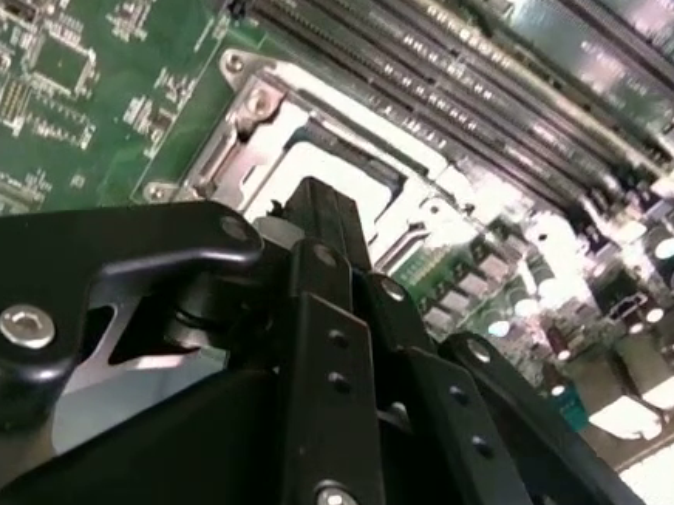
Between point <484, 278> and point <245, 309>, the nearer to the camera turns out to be point <245, 309>.
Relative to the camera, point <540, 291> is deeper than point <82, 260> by 0.152 metres.
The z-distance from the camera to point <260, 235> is 0.124 metres.
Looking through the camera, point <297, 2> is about 0.172 metres away.
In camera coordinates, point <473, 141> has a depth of 0.201 metres.
